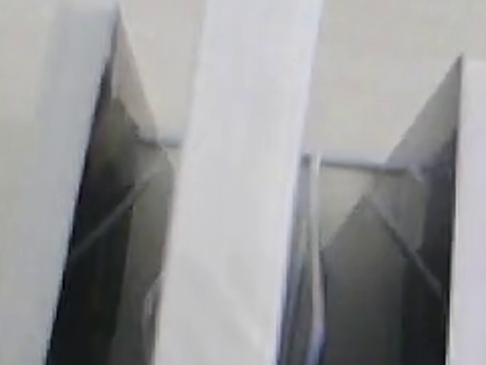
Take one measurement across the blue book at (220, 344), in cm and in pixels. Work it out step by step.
Real size ≈ 1.2 cm
Opposite edges: (155, 337), (278, 351)
Size in pixels = sqrt((278 - 155)^2 + (351 - 337)^2) = 124 px
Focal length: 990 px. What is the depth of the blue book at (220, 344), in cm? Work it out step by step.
Depth = focal length * real size / size in pixels = 990 * 1.2 / 124 = 9.6 cm
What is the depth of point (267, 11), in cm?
10.0
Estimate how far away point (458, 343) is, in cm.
18.2
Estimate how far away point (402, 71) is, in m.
0.413
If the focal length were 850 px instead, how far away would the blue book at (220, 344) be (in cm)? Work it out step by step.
Depth = focal length * real size / size in pixels = 850 * 1.2 / 124 = 8.2 cm
